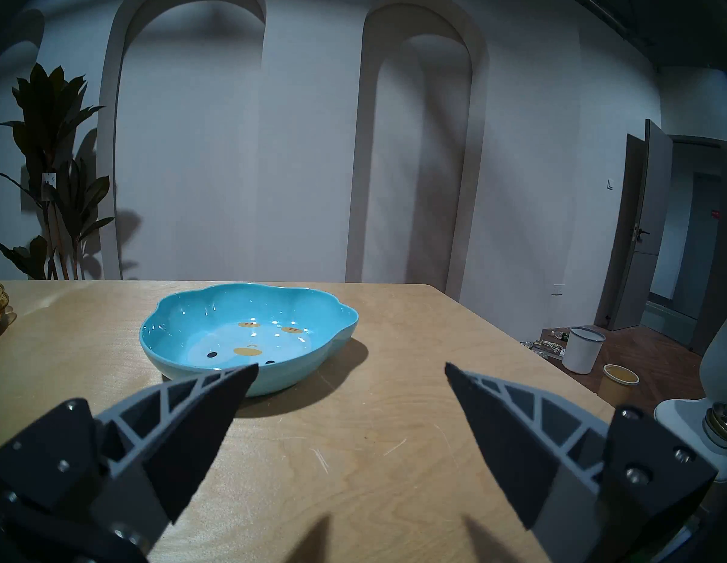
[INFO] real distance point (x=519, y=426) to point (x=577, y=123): 2.6 metres.
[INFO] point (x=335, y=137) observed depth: 1.5 metres.
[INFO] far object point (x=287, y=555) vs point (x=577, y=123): Point (x=577, y=123).
